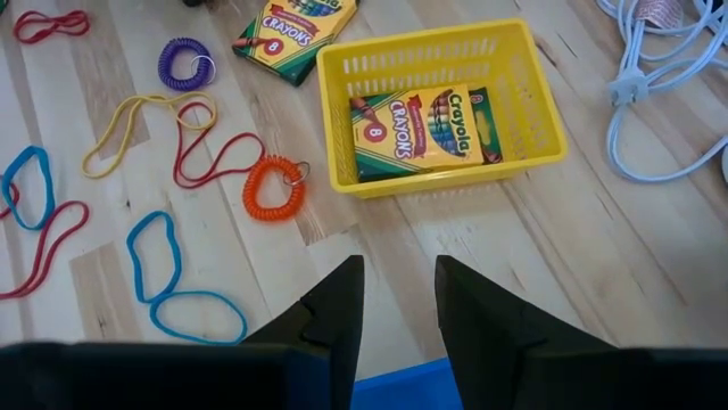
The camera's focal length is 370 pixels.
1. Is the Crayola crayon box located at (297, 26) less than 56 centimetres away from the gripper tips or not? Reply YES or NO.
YES.
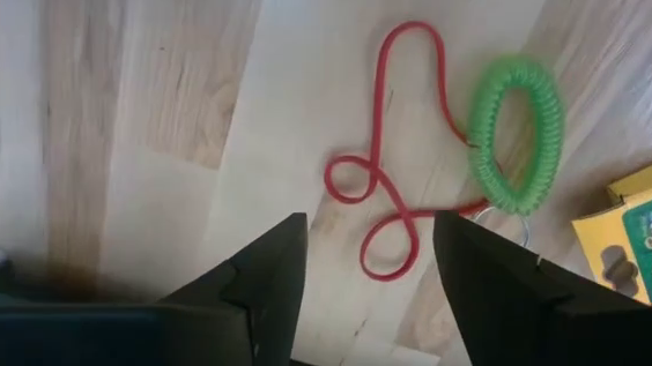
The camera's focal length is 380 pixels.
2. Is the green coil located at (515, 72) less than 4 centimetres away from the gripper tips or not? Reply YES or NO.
NO.
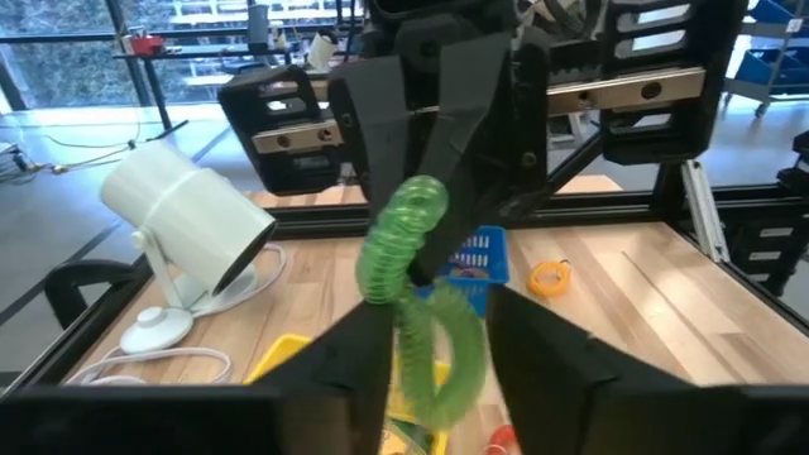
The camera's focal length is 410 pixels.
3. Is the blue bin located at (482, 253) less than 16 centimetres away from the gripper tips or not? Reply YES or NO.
NO.
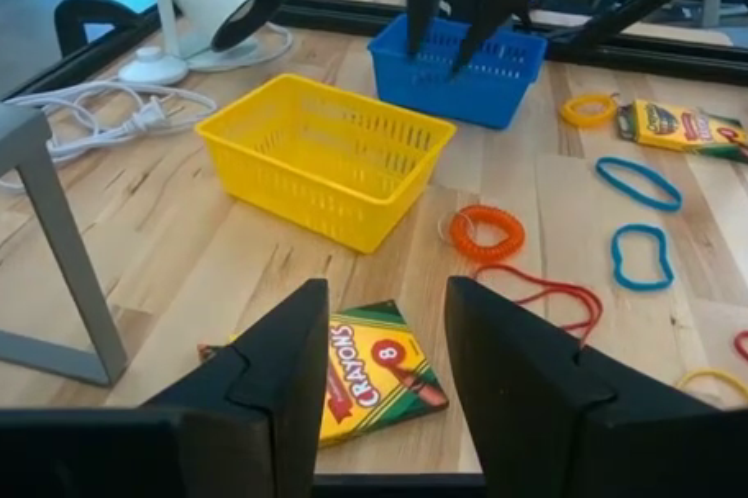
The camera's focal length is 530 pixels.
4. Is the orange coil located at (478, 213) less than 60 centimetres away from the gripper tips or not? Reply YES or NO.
YES.
